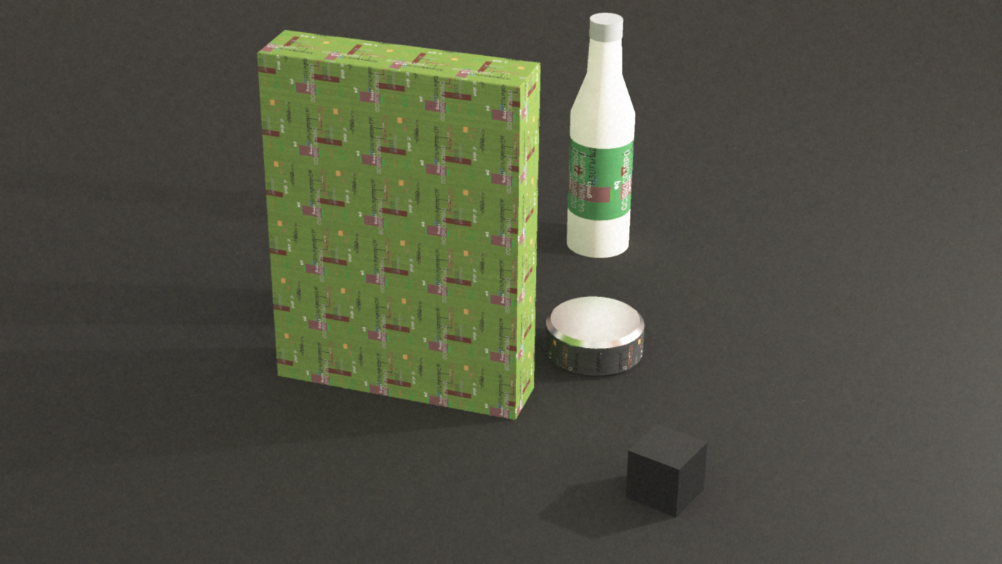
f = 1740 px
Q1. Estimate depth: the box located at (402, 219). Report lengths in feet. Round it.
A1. 4 feet

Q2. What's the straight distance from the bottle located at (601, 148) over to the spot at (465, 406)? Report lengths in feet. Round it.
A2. 1 foot

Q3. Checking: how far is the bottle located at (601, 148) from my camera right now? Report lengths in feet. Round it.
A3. 5 feet

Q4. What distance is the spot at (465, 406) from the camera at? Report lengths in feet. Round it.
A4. 5 feet

